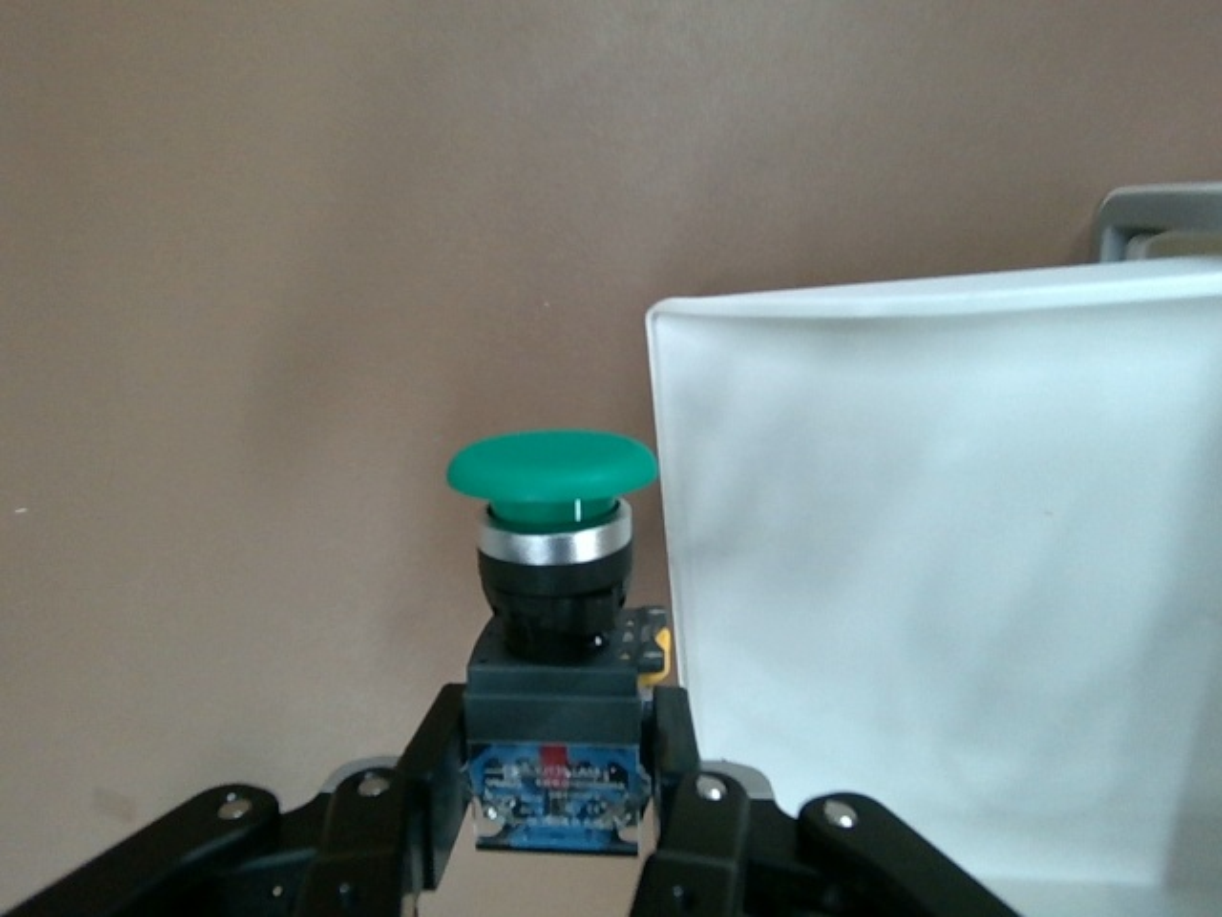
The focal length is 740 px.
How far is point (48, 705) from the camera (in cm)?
45.0
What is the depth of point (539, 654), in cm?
13.5
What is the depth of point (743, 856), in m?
0.101
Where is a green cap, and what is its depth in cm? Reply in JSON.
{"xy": [554, 469], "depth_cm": 12.8}
